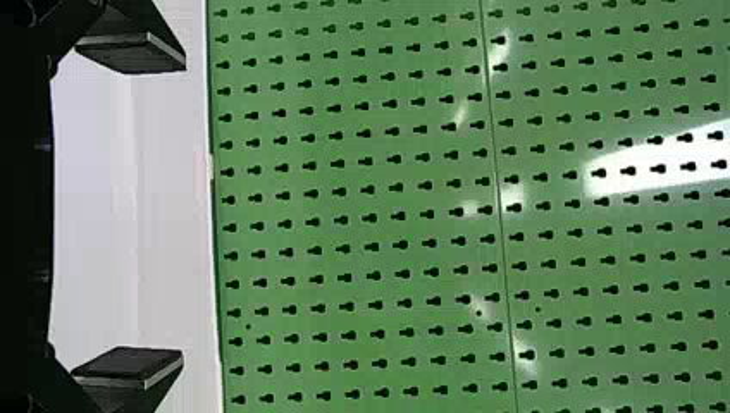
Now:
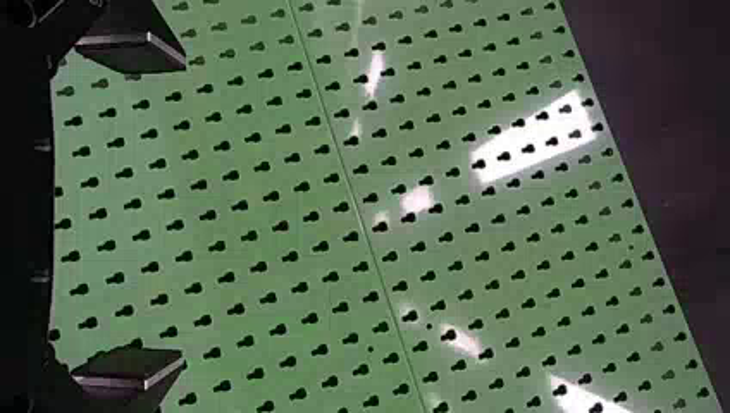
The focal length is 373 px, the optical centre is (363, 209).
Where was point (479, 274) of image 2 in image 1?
[570, 278]
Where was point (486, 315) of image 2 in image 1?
[570, 315]
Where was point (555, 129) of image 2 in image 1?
[696, 154]
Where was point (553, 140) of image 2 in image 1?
[690, 165]
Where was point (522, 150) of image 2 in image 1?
[651, 169]
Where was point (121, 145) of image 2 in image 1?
[285, 85]
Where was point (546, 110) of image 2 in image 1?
[692, 133]
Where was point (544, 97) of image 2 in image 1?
[694, 118]
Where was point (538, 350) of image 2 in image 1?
[612, 362]
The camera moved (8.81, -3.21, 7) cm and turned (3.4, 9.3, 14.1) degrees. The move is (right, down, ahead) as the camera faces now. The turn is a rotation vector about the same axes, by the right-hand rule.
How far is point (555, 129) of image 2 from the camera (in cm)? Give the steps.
In image 1: (696, 154)
Lens distortion: small
With the camera's turn undone = (696, 154) rotated by (-3.4, -9.3, -14.1) degrees = (581, 118)
Parallax in x = 581 - 555 = 26 px
Pixels from centre = 581 - 363 = 218 px
Depth = (focal length · move right - pixels from centre · move ahead) / parallax = (373 · 8.81 - 218 · 7) / 26 = (3286.13 - 1526) / 26 = 1760.13 / 26 = 67.7 cm
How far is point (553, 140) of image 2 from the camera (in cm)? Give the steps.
In image 1: (690, 165)
Lens distortion: small
With the camera's turn undone = (690, 165) rotated by (-3.4, -9.3, -14.1) degrees = (579, 129)
Parallax in x = 579 - 553 = 26 px
Pixels from centre = 579 - 363 = 216 px
Depth = (focal length · move right - pixels from centre · move ahead) / parallax = (373 · 8.81 - 216 · 7) / 26 = (3286.13 - 1512) / 26 = 1774.13 / 26 = 68.2 cm
